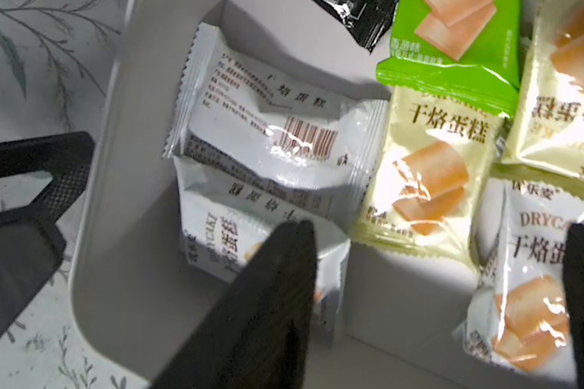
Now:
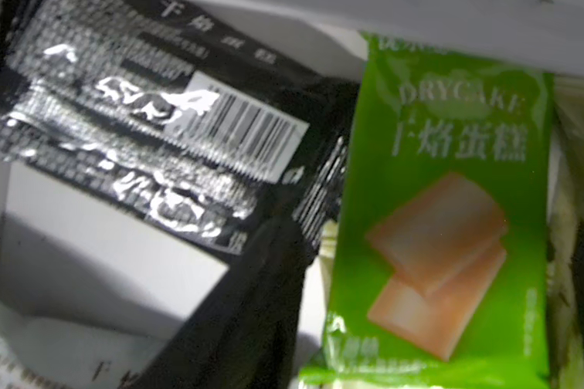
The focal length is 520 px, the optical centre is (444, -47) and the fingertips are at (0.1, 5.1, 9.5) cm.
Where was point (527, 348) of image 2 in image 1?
[504, 63]
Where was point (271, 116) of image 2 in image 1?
out of view
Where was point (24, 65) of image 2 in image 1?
out of view
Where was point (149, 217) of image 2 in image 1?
out of view
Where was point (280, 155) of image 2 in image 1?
out of view
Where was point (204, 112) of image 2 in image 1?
out of view
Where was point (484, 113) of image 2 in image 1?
out of view
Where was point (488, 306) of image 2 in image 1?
[483, 36]
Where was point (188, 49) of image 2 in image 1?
out of view
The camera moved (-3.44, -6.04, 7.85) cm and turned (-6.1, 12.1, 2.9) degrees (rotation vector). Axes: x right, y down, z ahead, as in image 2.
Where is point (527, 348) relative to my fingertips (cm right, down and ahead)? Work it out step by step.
Match in image 1: (504, 63)
Lens distortion: small
Without the rotation = (504, 63) rotated by (6.1, -12.1, -2.9) degrees = (398, 5)
Disparity in y = 5 - 348 = -343 px
Pixels from centre = 5 - (-47) = 52 px
Depth = (focal length * move down - pixels from centre * move ahead) / disparity = (520 * (-6.04) - 52 * 7.85) / (-343) = (-3140.8 - 408.2) / (-343) = -3549 / (-343) = 10.3 cm
Right of the camera: about 1.6 cm
Down from the camera: about 7.3 cm
From the fingertips = (right, down, depth) - fingertips = (1.6, 7.3, 10.3) - (0.1, 5.1, 9.5) = (1.5, 2.2, 0.8) cm
Between the fingers? no
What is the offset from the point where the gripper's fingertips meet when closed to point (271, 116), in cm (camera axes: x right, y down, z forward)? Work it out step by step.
Match in image 1: out of view, so can't triangulate
Estimated depth: about 11.8 cm
Right of the camera: about -3.9 cm
Down from the camera: about 3.5 cm
From the fingertips = (right, down, depth) - fingertips = (-3.9, 3.5, 11.8) - (0.1, 5.1, 9.5) = (-4.0, -1.6, 2.3) cm
Between the fingers? no
